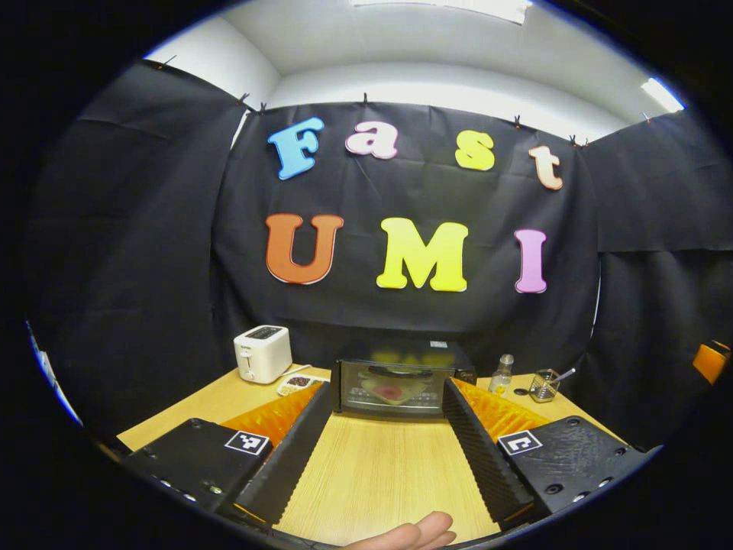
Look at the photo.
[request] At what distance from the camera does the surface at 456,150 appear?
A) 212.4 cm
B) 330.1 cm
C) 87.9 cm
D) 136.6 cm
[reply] C
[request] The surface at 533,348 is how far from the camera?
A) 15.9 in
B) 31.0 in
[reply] B
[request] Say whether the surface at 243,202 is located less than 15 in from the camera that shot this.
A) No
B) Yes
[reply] A
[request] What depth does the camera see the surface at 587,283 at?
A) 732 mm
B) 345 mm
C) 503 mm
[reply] A
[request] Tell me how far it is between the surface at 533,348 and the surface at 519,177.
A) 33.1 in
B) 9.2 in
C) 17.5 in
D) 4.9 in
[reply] A
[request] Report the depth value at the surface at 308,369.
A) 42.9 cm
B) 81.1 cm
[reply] B
